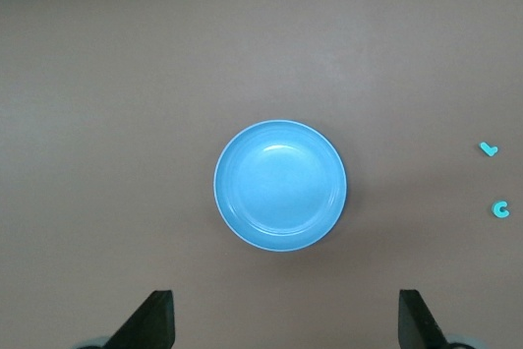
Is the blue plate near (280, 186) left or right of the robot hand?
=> left
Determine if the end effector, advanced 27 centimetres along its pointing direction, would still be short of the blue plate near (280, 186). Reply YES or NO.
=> YES
